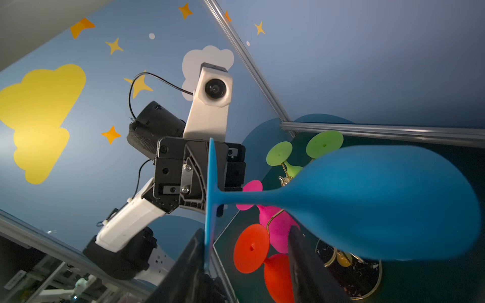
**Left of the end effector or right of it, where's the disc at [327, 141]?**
right

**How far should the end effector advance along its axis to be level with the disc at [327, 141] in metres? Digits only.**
0.250

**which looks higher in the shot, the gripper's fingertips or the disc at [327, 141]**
the disc at [327, 141]

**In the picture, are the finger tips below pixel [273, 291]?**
no

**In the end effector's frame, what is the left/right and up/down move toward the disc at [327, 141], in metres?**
right by 0.176, down by 0.076

